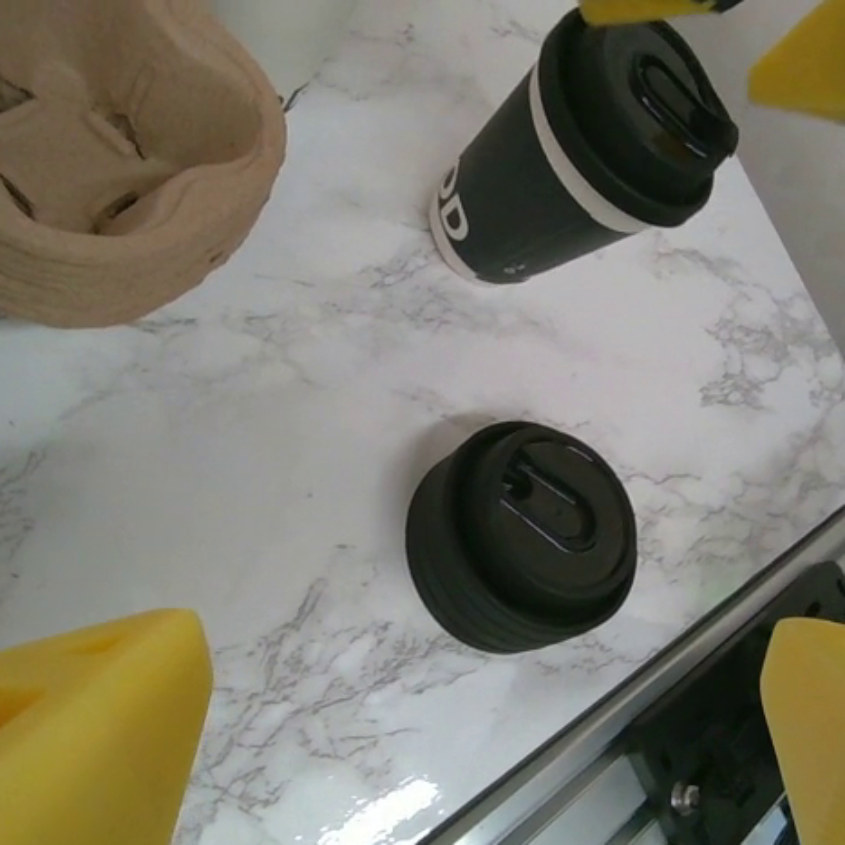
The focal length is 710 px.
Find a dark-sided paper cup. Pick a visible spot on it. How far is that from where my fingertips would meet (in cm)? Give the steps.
Where the fingertips would meet: at (487, 653), depth ≈ 9.5 cm
Dark-sided paper cup: at (605, 145), depth ≈ 24.8 cm
Forward = object depth − fingertip depth = 24.8 − 9.5 = 15.3 cm
Right of the fingertips ≈ 4.3 cm
Down from the fingertips ≈ -13.1 cm
Distance = √(forward² + right² + down²) = √(15.3² + 4.3² + (-13.1)²) = 20.6 cm
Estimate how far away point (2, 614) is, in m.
0.207
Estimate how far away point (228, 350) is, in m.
0.272
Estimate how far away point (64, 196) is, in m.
0.217
